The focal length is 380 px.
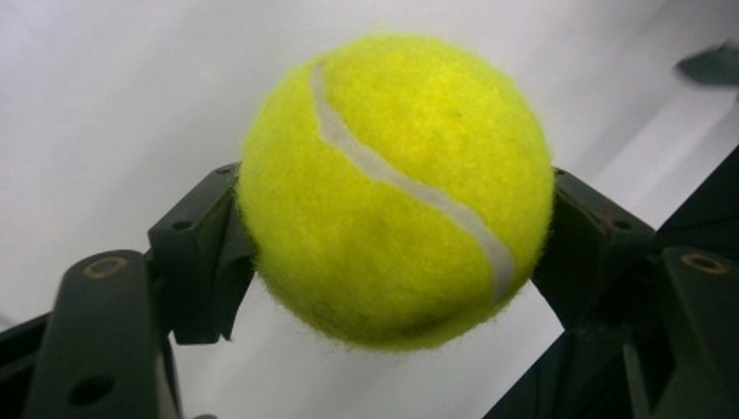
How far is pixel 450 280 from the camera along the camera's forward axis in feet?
0.234

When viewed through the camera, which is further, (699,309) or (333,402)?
(333,402)

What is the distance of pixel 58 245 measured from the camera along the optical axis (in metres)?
0.167

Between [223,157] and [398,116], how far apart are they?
0.124m

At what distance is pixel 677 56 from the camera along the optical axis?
0.624 ft

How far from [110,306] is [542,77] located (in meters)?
0.194

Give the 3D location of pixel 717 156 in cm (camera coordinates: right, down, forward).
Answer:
(18.9, -2.8, 20.3)

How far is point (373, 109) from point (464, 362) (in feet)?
0.580

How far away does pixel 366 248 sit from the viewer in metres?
0.070

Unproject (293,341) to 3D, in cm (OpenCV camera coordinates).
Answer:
(-3.7, 6.7, 19.0)

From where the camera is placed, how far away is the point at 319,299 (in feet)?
0.248

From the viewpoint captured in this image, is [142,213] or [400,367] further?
[400,367]

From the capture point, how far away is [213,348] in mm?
185

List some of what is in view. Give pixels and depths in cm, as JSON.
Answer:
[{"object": "tennis ball", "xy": [396, 187], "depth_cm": 6.7}]

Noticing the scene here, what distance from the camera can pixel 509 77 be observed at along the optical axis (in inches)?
7.15

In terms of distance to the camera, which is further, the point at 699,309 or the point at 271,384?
the point at 271,384

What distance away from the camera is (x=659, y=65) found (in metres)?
0.190

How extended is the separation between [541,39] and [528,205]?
0.141 metres
